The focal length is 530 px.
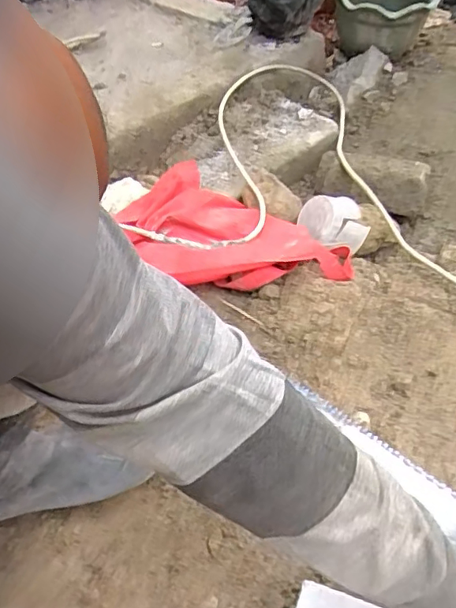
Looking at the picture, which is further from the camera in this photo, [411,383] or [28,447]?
[411,383]

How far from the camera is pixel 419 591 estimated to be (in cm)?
31.3

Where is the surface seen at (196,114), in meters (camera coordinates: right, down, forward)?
(-0.065, -0.390, 1.099)

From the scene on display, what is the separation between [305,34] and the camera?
1216 mm

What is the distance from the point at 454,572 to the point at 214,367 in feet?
0.61

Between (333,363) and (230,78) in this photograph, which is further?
(230,78)

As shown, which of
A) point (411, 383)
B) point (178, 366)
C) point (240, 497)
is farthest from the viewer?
point (411, 383)

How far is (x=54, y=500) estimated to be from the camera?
1.809 feet

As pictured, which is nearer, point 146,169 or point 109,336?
point 109,336

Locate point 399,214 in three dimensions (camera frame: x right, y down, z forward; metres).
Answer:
(0.308, -0.161, 0.980)

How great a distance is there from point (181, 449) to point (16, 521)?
1.197 ft

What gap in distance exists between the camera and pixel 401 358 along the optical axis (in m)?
0.75

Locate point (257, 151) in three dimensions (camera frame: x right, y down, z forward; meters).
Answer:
(0.059, -0.309, 1.083)

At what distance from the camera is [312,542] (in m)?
0.31

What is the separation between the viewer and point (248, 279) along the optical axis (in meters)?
0.76

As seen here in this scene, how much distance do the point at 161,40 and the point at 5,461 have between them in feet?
3.92

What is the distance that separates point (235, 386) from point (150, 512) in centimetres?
35.5

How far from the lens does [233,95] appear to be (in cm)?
114.3

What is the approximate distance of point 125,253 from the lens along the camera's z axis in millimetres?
275

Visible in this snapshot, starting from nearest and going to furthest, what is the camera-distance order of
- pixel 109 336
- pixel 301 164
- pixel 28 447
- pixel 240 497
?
pixel 109 336
pixel 240 497
pixel 28 447
pixel 301 164

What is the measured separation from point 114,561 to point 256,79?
3.253 ft

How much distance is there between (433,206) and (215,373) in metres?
0.85

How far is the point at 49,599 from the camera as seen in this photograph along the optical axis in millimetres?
500
